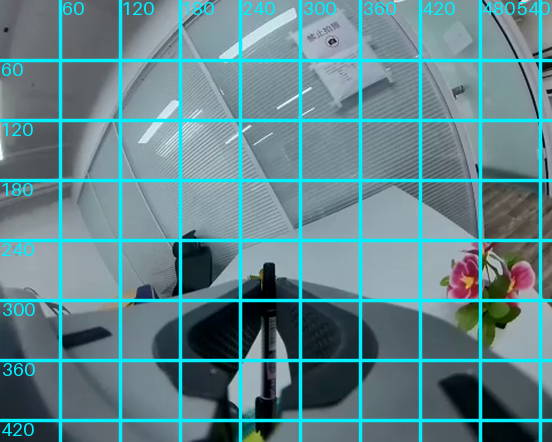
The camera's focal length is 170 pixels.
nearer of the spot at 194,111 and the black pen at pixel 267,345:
the black pen at pixel 267,345
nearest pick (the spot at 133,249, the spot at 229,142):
the spot at 229,142
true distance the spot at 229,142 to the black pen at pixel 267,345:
102.0 centimeters
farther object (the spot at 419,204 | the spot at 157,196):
the spot at 157,196
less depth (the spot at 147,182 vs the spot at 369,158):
the spot at 369,158
